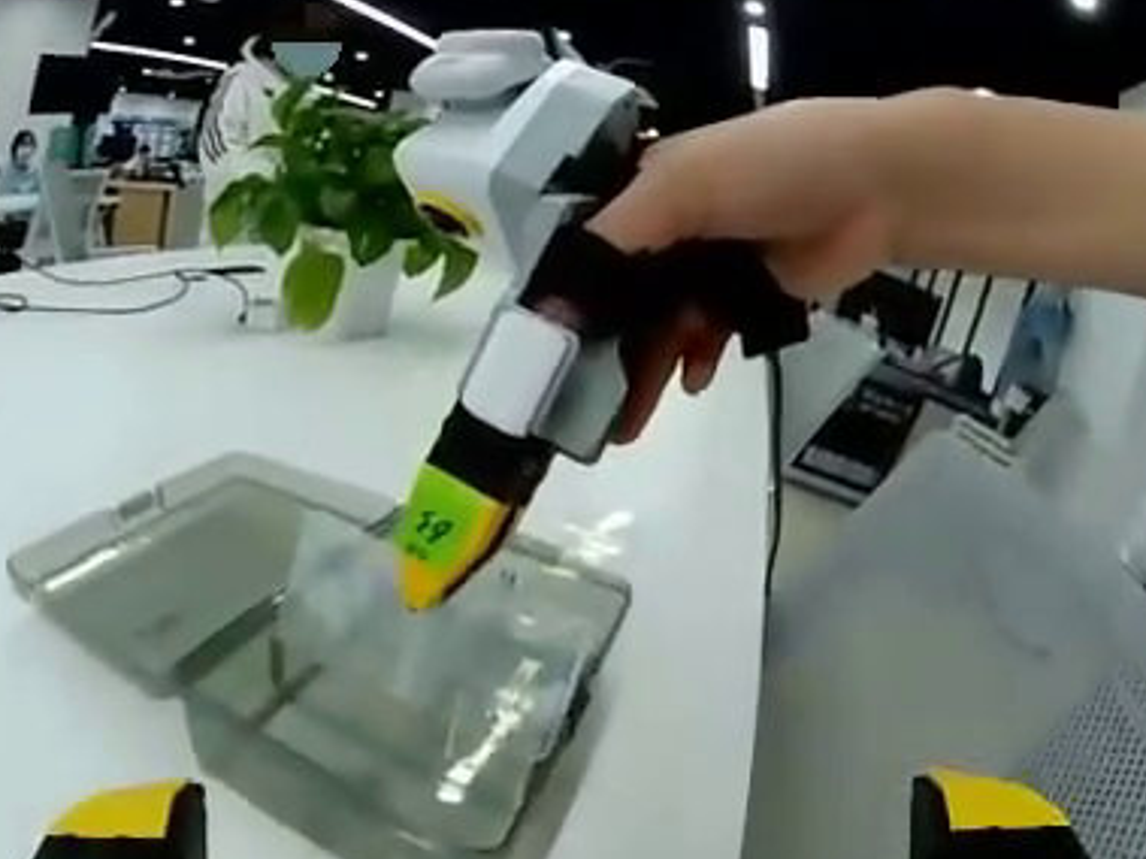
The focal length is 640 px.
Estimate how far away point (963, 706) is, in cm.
21.2
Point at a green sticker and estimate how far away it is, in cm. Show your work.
Location: (439, 518)
Opposite edges: (407, 505), (472, 538)
Span in the image = sqrt((472 - 407)^2 + (538 - 505)^2) = 73 px
Actual span: about 2.2 cm
Depth = focal length * actual span / span in the image = 640 * 2.2 / 73 = 19.3 cm
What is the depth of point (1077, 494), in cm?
170.1
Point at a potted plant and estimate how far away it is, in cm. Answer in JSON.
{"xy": [334, 210], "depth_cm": 59.8}
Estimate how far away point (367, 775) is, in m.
0.209
